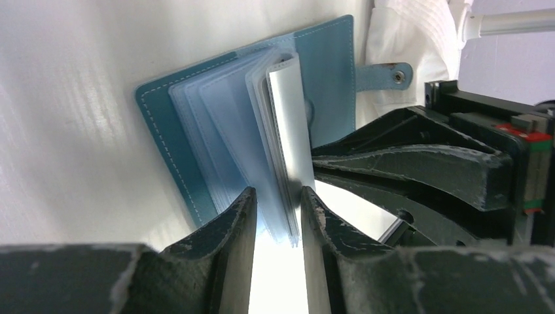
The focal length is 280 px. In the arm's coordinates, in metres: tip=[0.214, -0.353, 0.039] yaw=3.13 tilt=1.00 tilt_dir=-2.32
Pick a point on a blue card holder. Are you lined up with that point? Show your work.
Blue card holder: pixel (321, 42)
Where the gripper would land if lowered straight down: (278, 193)
Offset right in the image ≈ 0.064 m
Offset up in the image ≈ 0.086 m
Image right, in the arm's axes = (cos(yaw), sin(yaw)) = (cos(3.13), sin(3.13)) = (-1.000, 0.012)
Image up, in the arm's axes = (-sin(yaw), cos(yaw)) = (-0.012, -1.000)
Move = offset right × image right + offset up × image up = 0.064 × (-1.000, 0.012) + 0.086 × (-0.012, -1.000) = (-0.065, -0.085) m
Goal = tip + move = (0.214, -0.353) + (-0.065, -0.085) = (0.149, -0.438) m
Distance to move = √((-0.065)² + (-0.085)²) = 0.107 m
Lined up (within 0.02 m)? 0.107 ≥ 0.02, so no
